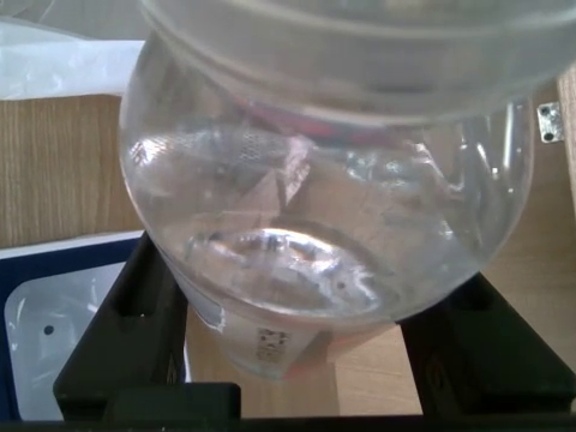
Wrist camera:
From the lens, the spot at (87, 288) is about 7 in away.
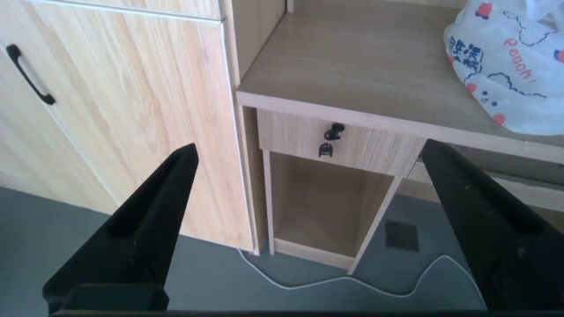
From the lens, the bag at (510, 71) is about 17 in away.
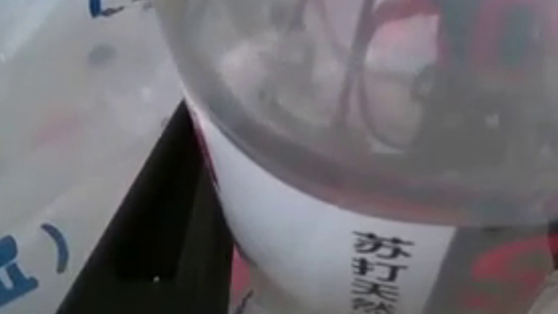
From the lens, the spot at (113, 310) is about 3 in away.
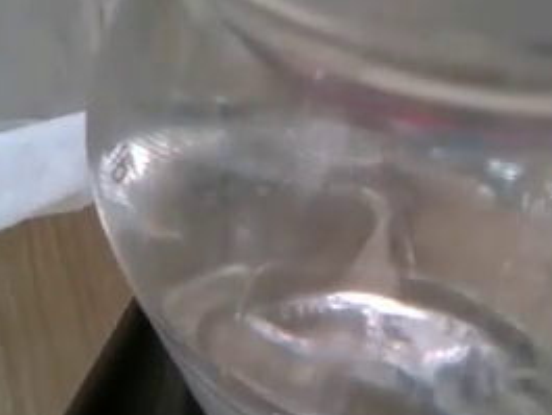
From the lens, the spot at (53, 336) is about 11 in away.
